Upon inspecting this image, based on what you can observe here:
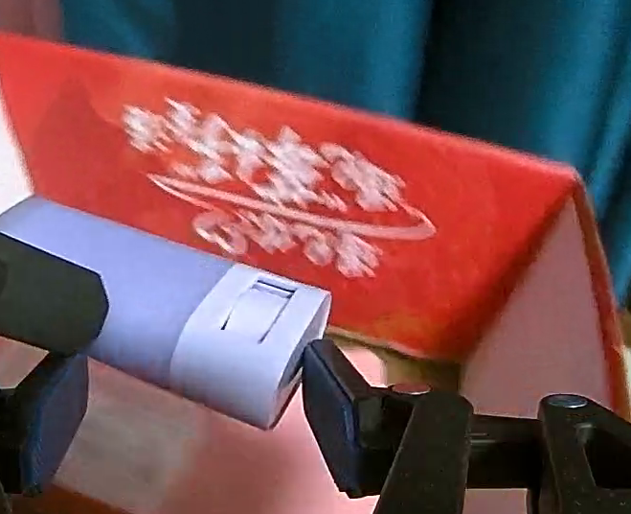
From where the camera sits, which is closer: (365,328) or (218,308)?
(218,308)

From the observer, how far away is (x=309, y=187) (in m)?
0.328

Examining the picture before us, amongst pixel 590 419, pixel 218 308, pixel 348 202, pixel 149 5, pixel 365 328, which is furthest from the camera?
pixel 149 5

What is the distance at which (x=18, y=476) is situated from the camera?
9.0 centimetres

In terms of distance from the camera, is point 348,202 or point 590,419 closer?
point 590,419

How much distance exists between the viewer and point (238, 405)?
0.142 m

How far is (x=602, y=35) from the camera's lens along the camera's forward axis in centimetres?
35.5

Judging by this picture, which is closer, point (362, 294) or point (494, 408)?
point (494, 408)

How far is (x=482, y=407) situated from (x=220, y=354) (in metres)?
0.189

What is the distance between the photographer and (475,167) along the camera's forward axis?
30.7 cm

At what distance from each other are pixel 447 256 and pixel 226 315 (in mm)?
199

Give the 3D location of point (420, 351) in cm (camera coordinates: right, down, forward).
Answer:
(5.4, 4.8, 35.8)

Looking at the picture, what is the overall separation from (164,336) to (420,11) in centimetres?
28.9

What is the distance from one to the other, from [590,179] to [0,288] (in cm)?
38.5

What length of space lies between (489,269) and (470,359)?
0.165 feet

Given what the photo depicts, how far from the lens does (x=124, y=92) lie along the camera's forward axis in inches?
12.87

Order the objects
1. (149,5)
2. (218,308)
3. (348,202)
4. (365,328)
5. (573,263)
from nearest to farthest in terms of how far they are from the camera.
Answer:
(218,308)
(573,263)
(348,202)
(365,328)
(149,5)

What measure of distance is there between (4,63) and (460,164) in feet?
0.761

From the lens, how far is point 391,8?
0.371 m

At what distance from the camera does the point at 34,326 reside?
128 millimetres

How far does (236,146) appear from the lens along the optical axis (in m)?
0.327

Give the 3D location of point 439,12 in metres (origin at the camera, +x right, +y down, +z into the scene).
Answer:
(0.073, -0.135, 0.387)

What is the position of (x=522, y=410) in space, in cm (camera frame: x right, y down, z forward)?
(7.7, 5.7, 25.1)
